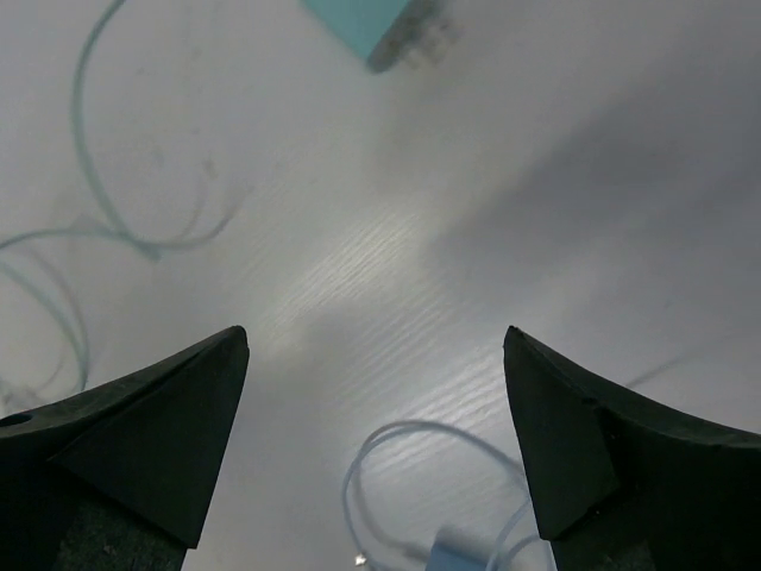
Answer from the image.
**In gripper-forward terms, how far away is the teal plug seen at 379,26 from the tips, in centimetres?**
Still 13.9 cm.

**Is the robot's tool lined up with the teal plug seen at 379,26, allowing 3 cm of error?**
no

